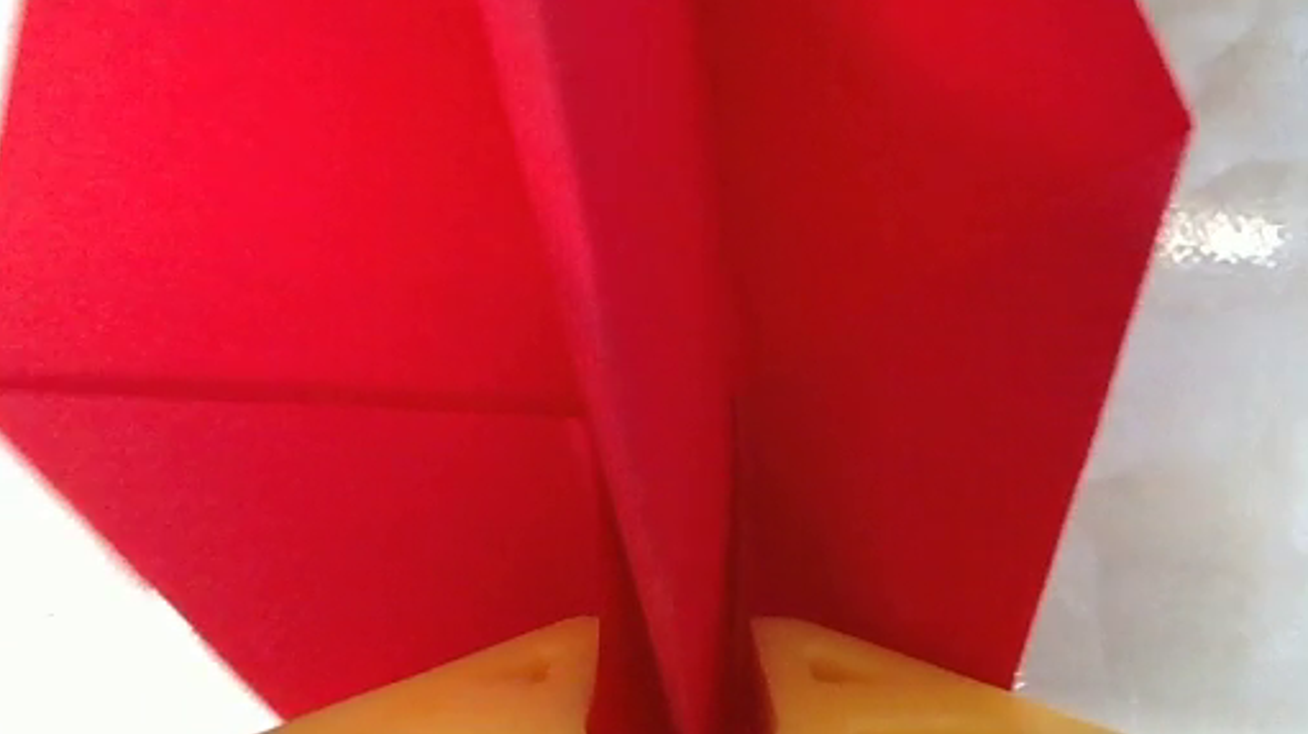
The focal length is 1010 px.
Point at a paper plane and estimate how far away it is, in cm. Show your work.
Pixel: (884, 172)
Endpoints: (4, 127), (1124, 334)
Span in the image = sqrt((1124 - 4)**2 + (334 - 127)**2) = 1139 px
Physical span ~ 11.7 cm
Distance from the camera = focal length * physical span / span in the image = 1010 * 11.7 / 1139 = 10.4 cm
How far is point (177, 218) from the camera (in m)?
0.105
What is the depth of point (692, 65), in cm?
9.8
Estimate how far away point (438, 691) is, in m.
0.075
